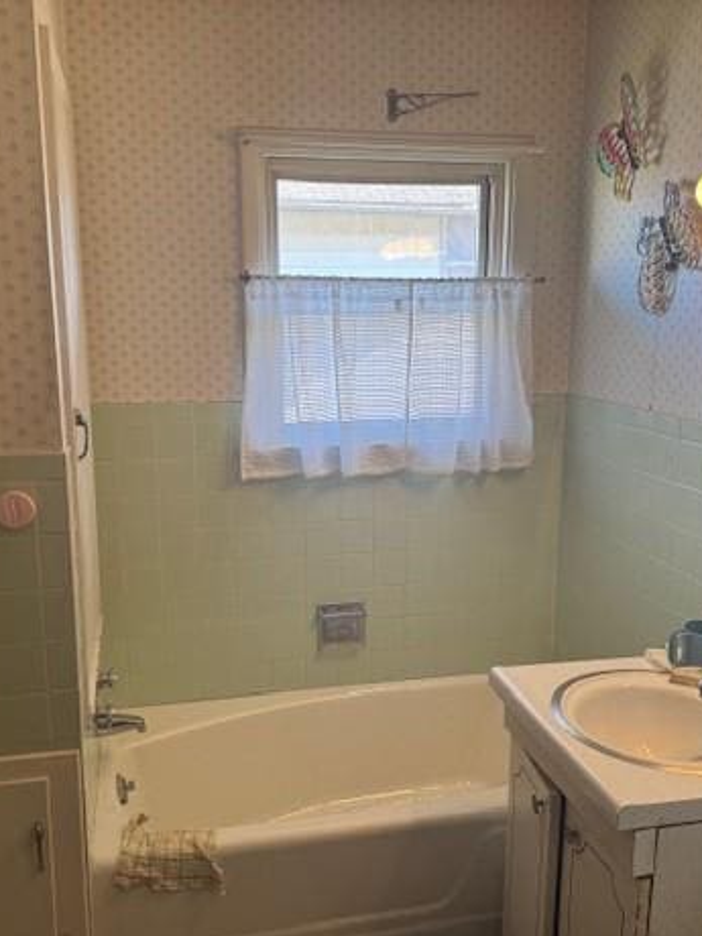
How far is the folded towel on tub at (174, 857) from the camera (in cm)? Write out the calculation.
Opposite edges: (113, 870), (223, 871)
Real size ≈ 26.3 cm
Size in the image = √((223 - 113)² + (871 - 870)²) = 110 px
Focal length ≈ 890 px
Depth = focal length × real size / size in the image = 890 × 26.3 / 110 = 212.8 cm
